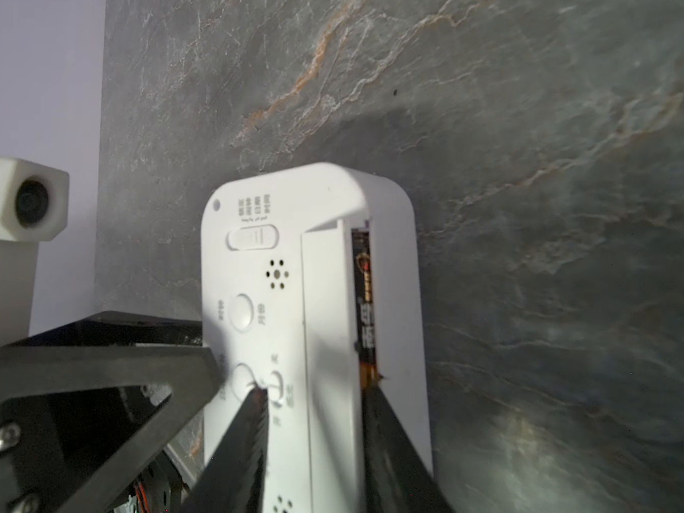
Q: Would the gripper come within 30 mm of the compartment cover seen at (x=326, y=315) if it went straight ahead?
[A] No
[B] Yes
A: B
Q: Is the battery seen at (x=365, y=299) to the left of the tool center point of the end effector?
[A] No
[B] Yes
A: A
Q: Retreating from the battery seen at (x=365, y=299): gripper down or up in the image?
[A] down
[B] up
A: A
